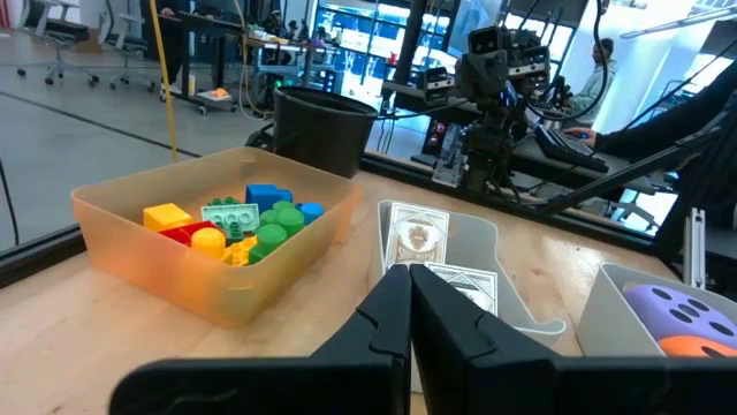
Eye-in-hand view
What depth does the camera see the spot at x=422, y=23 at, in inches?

43.1 in

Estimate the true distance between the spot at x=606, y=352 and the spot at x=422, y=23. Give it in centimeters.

102.3 cm

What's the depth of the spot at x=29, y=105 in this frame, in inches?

125.7 in

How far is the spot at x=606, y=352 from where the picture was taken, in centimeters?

33.1 cm

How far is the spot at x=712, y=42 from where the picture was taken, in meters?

3.792 m

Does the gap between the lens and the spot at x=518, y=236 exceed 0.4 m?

Yes

